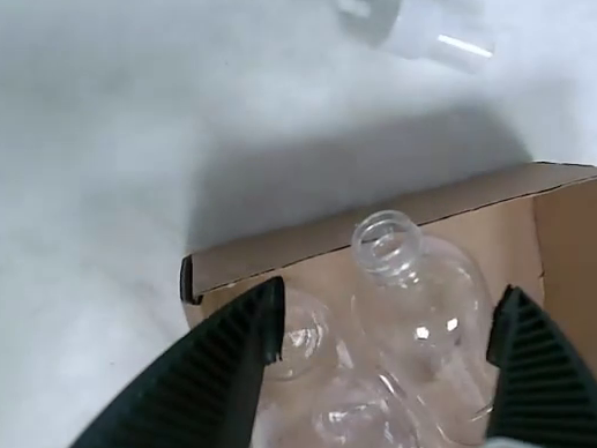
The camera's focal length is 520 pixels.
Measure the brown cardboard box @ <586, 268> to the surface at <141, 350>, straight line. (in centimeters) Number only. 19.0
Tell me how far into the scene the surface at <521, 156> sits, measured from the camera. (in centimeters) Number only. 22.9
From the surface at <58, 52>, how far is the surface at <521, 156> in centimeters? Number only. 18.9
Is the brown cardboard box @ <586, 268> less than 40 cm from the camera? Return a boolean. True
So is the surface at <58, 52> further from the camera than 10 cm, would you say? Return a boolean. True
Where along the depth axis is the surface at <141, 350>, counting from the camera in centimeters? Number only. 21.1
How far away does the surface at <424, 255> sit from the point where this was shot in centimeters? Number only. 22.5
